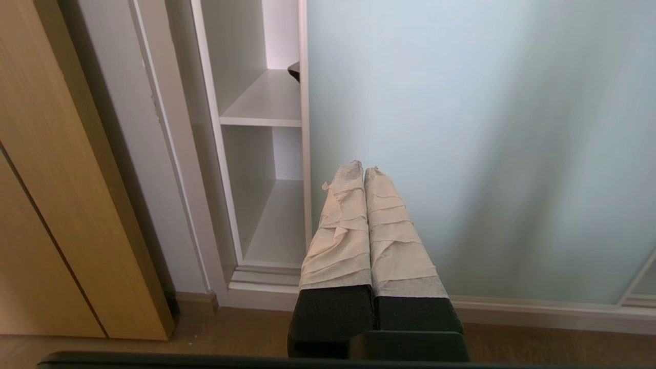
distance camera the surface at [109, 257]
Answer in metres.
~0.718 metres

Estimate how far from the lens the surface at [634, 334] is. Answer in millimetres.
~898 millimetres

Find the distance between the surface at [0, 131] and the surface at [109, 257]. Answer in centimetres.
~30.3 centimetres

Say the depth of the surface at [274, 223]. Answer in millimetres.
~1156 millimetres

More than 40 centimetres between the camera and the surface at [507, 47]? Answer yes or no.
Yes

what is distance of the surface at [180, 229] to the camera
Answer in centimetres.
~79.3 centimetres

